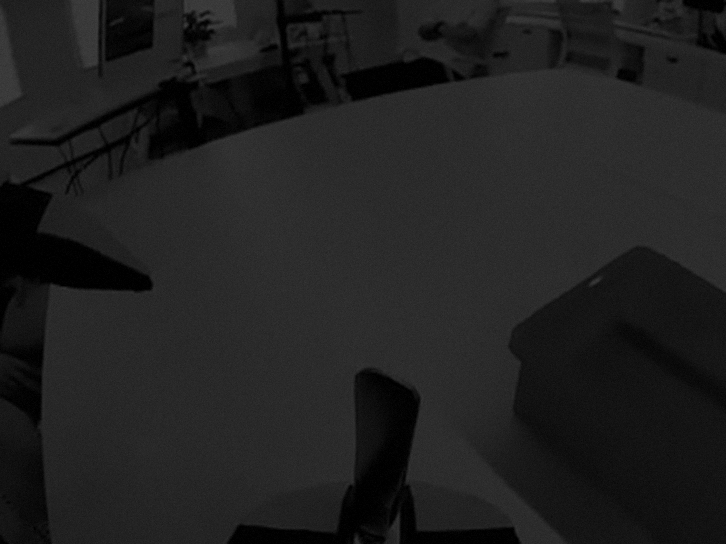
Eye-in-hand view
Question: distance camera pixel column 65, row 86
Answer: 299 centimetres

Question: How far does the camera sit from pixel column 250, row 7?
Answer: 344 centimetres

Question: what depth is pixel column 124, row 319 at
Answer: 30 centimetres

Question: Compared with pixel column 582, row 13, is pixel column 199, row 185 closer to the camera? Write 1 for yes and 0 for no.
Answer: 1

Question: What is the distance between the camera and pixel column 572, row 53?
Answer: 229 centimetres

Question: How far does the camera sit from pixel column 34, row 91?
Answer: 285 centimetres

